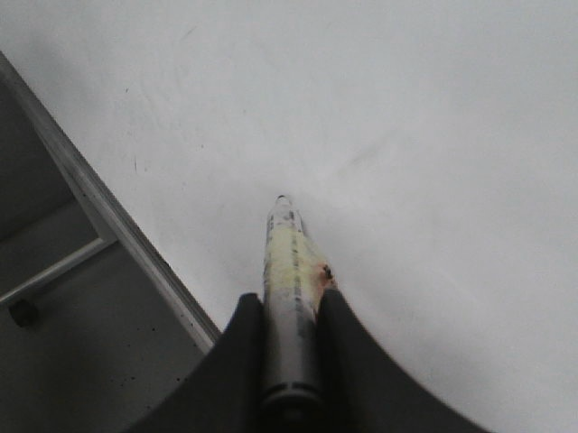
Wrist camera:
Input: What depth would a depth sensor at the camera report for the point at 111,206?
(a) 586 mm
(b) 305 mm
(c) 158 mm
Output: (b) 305 mm
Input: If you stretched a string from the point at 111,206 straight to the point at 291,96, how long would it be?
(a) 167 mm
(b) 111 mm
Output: (a) 167 mm
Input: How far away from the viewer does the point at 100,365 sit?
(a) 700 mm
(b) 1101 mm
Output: (b) 1101 mm
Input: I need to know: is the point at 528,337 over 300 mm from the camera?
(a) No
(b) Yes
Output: (a) No
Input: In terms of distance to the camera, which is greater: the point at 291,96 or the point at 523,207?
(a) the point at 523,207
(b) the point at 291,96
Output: (b) the point at 291,96
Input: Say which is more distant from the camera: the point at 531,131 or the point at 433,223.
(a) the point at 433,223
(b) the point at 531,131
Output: (a) the point at 433,223
